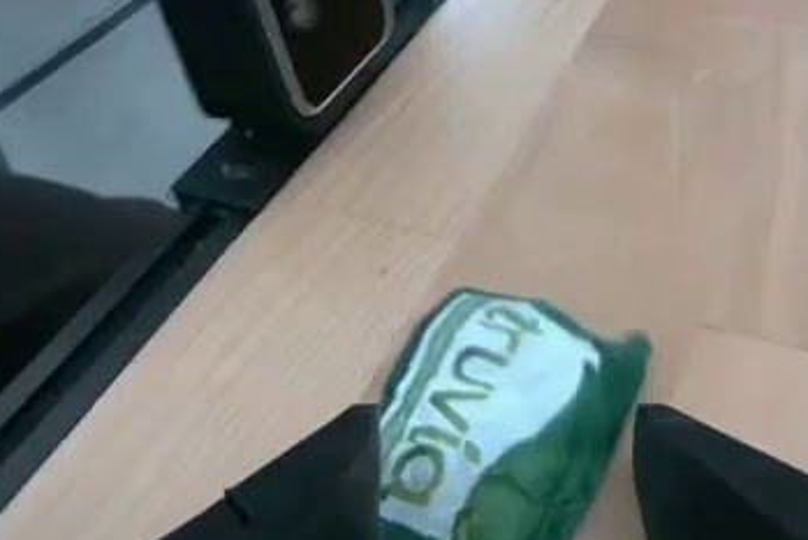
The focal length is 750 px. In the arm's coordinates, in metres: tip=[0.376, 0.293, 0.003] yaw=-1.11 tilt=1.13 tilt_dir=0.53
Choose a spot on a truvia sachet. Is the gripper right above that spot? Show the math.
Truvia sachet: pixel (503, 448)
Spot straight below the gripper: (505, 433)
Error right in the image ≈ 0.000 m
Error up in the image ≈ -0.005 m
Image right, in the arm's axes = (cos(yaw), sin(yaw)) = (cos(-1.11), sin(-1.11)) = (0.445, -0.896)
Image up, in the arm's axes = (-sin(yaw), cos(yaw)) = (0.896, 0.445)
Move = error right × image right + error up × image up = 0.000 × (0.445, -0.896) + (-0.005) × (0.896, 0.445) = (-0.004, -0.002) m
Goal = tip + move = (0.376, 0.293) + (-0.004, -0.002) = (0.372, 0.291) m
Length of the move = √((-0.004)² + (-0.002)²) = 0.004 m
Lined up (within 0.02 m)? 0.004 < 0.02, so yes
